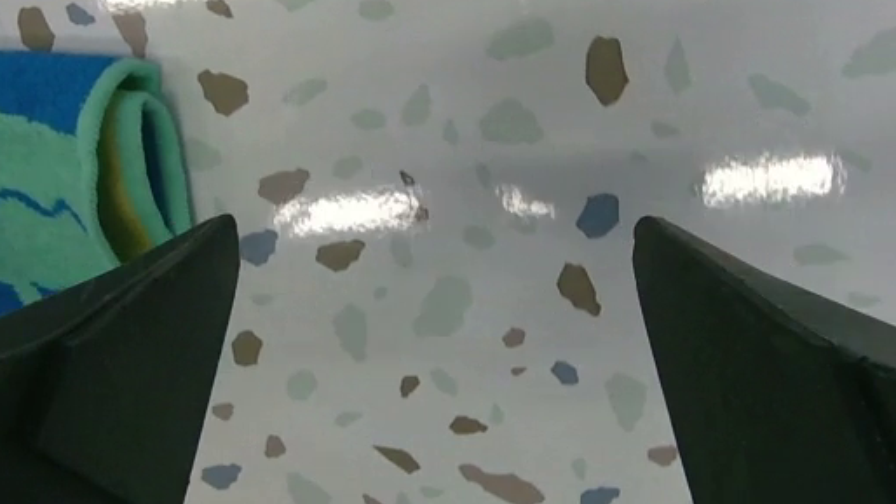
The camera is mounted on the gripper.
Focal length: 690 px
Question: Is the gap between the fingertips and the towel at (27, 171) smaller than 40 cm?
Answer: Yes

